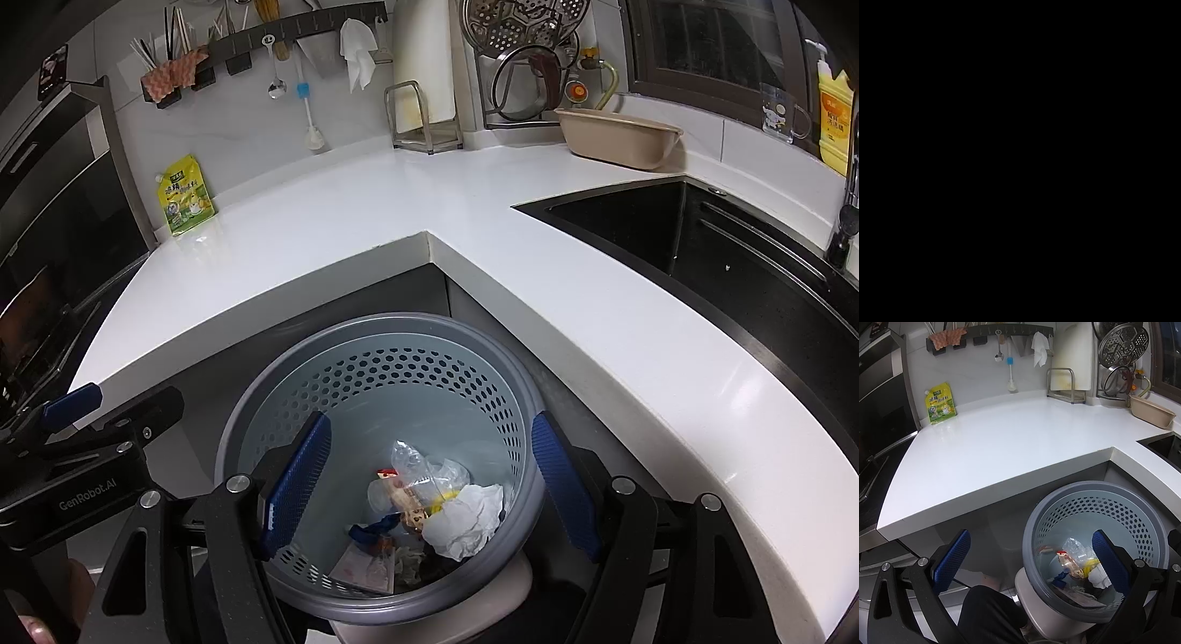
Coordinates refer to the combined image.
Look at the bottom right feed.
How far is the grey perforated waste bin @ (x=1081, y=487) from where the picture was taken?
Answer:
It's about 29.0 centimeters away.
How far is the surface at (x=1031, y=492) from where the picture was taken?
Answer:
It's about 27.2 centimeters away.
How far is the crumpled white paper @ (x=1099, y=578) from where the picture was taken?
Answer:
It's about 28.7 centimeters away.
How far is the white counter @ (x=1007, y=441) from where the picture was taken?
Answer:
It's about 31.7 centimeters away.
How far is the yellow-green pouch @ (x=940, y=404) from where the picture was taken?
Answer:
It's about 54.8 centimeters away.
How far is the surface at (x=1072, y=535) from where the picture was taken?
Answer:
It's about 38.0 centimeters away.
